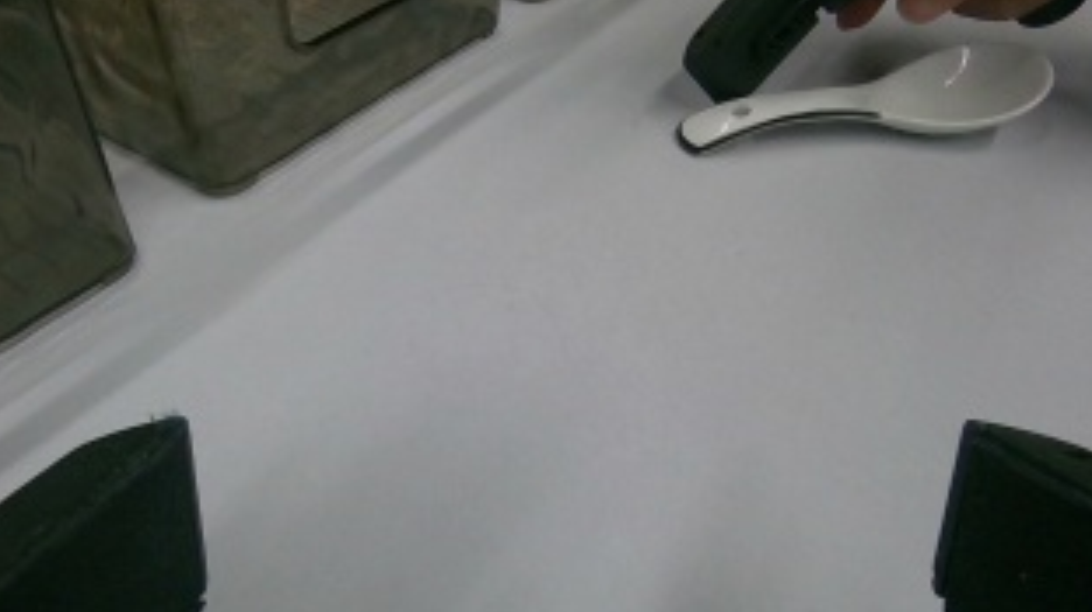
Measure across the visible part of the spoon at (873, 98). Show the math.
Real size ~ 12.6 cm
Endpoints: (689, 119), (1051, 79)
Apparent size = sqrt((1051 - 689)**2 + (119 - 79)**2) = 364 px
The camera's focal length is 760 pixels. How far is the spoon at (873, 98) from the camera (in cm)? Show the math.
Distance = focal length * real size / apparent size = 760 * 12.6 / 364 = 26.3 cm
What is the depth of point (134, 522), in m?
0.072
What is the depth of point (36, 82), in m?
0.158
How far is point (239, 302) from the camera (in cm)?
19.9
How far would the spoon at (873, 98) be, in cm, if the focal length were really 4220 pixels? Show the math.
Distance = focal length * real size / apparent size = 4220 * 12.6 / 364 = 146.1 cm
